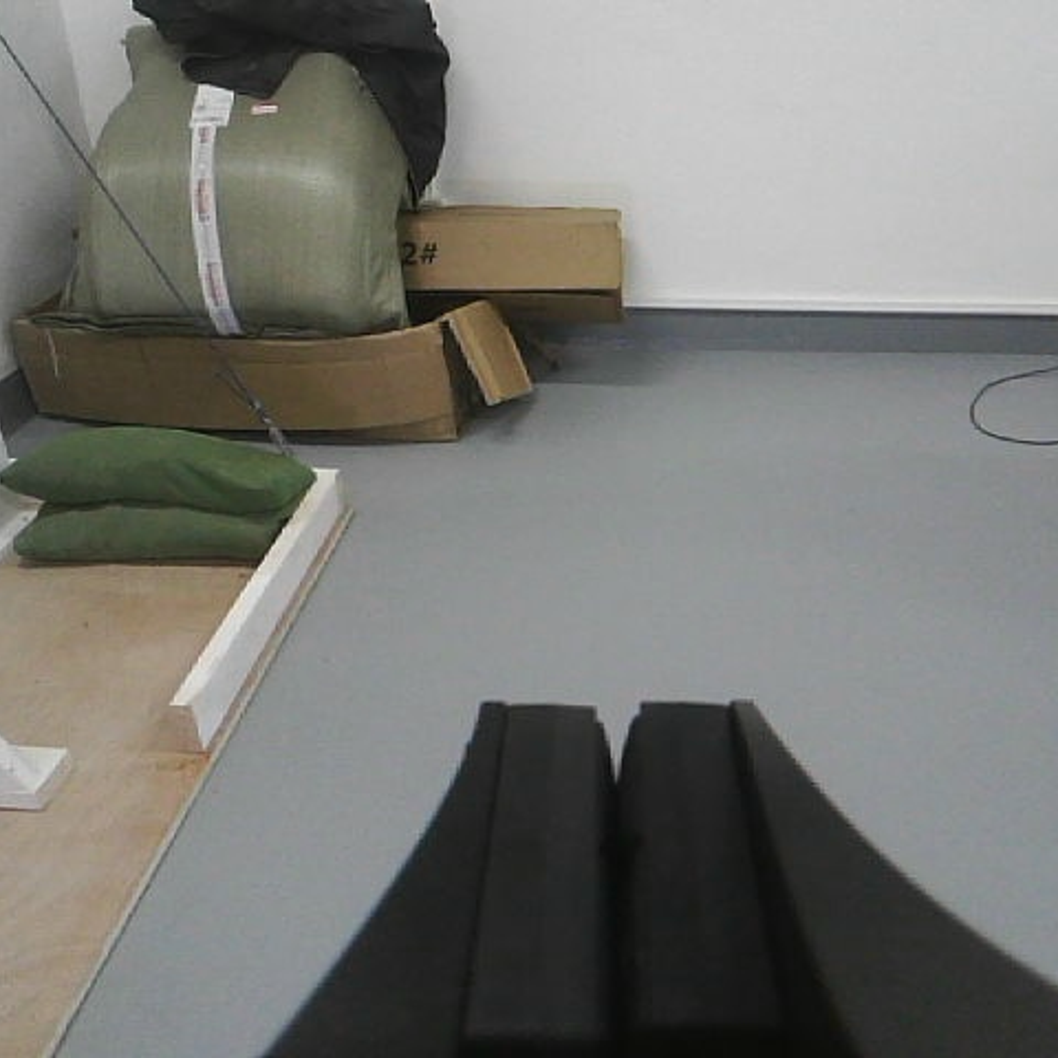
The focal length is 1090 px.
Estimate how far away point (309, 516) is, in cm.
182.4
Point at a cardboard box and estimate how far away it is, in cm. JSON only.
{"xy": [408, 384], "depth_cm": 218.3}
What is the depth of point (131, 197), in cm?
206.6
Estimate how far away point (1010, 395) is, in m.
2.470
